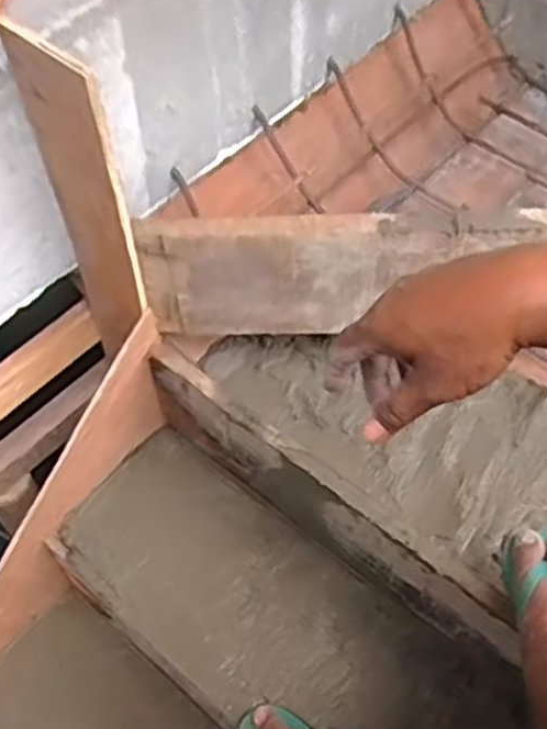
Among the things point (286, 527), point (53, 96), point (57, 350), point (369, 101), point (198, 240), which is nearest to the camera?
point (53, 96)

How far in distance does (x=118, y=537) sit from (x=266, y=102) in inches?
25.98

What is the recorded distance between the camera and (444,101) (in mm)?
1434

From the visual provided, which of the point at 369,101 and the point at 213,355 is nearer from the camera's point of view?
the point at 213,355

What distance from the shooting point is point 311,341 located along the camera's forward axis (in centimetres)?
119.2

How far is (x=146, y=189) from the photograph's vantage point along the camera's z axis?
1.14 m

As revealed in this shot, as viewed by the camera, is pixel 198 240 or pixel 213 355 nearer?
pixel 198 240

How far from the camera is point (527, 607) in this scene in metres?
0.83

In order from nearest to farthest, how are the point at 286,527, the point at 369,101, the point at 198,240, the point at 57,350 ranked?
the point at 198,240, the point at 286,527, the point at 57,350, the point at 369,101

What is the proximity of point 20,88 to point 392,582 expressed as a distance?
2.308ft

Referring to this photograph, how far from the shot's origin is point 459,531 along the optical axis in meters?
1.01

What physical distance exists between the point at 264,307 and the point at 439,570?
1.323 feet

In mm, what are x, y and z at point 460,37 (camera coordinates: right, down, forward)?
(313, -533, 1491)

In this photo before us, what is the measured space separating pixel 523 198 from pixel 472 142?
15.3cm

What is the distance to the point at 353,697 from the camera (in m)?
0.96

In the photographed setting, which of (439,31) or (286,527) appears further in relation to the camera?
(439,31)

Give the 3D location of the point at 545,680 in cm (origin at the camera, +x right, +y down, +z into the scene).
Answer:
(26.8, 31.0, 75.8)

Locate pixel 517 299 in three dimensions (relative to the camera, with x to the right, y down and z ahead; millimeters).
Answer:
(125, -31, 429)

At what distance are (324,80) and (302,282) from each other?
0.44m

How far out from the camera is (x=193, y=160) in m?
1.21

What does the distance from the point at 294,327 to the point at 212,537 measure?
1.044ft

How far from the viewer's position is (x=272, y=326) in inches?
43.56

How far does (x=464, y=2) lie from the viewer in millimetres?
1468
